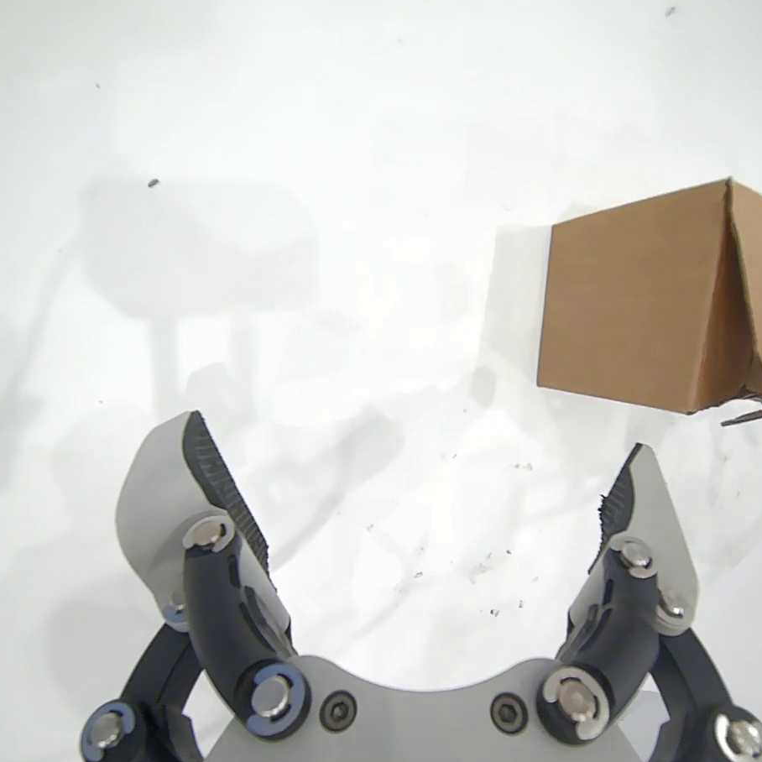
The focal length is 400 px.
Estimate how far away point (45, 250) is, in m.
0.112
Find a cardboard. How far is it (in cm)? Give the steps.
Position in the image: (688, 300)
Edge pixels: (696, 187), (696, 409)
Apparent span = 409 − 187 = 222 px
Real span ≈ 7.8 cm
Distance from the camera = focal length × real span ÷ apparent span = 400 × 7.8 ÷ 222 = 14.1 cm
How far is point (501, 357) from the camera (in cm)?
19.7
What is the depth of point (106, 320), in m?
0.123
